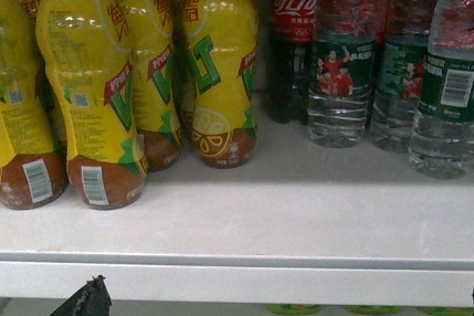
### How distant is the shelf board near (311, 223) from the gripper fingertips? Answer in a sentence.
The gap from the gripper tips to the shelf board near (311, 223) is around 278 mm.

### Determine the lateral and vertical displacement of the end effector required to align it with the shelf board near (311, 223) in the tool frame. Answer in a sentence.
The in-plane displacement from the gripper axis to the shelf board near (311, 223) amounts to 46 mm to the right and 139 mm down.

